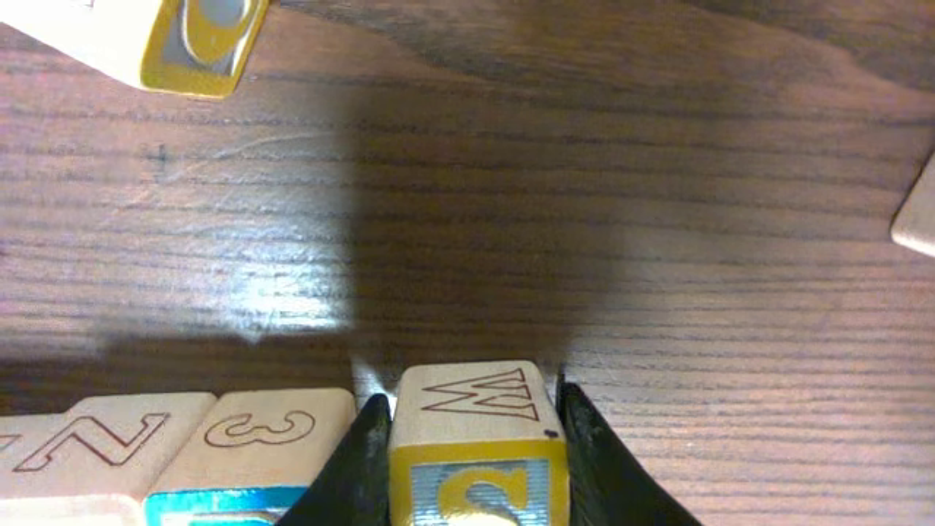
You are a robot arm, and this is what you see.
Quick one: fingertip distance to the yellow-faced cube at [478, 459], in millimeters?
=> That's about 18mm.
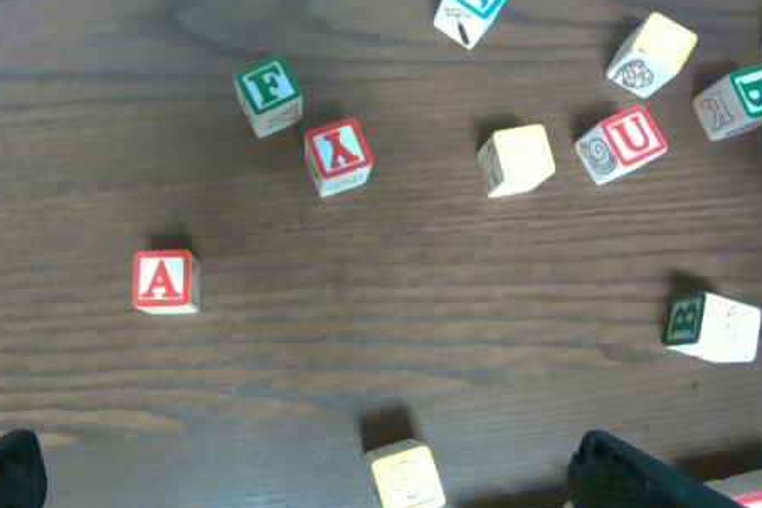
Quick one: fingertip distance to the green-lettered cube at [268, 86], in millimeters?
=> That's about 257mm.
